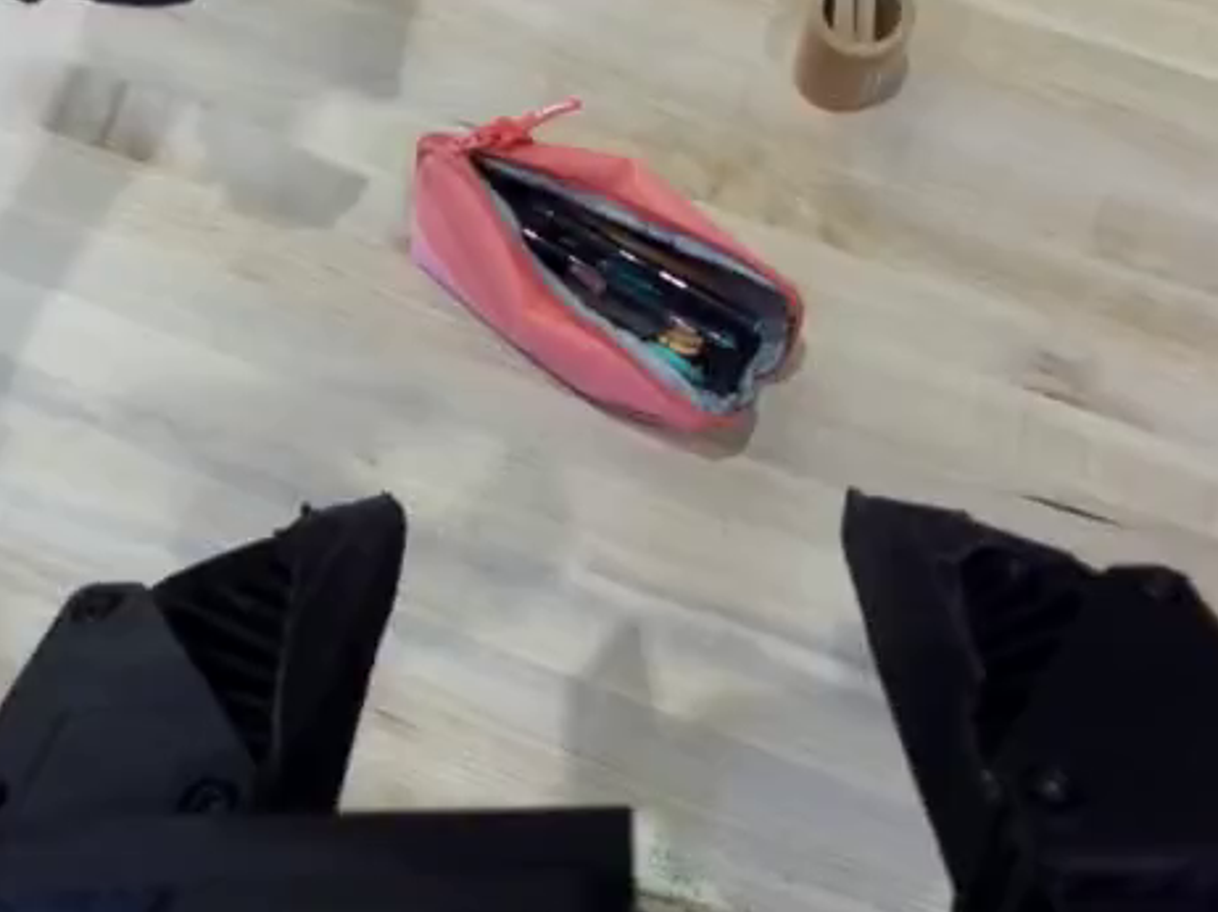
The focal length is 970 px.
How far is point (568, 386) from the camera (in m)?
0.549
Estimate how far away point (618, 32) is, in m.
0.595
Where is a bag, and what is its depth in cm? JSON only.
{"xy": [602, 264], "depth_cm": 51.8}
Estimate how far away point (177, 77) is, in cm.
59.3
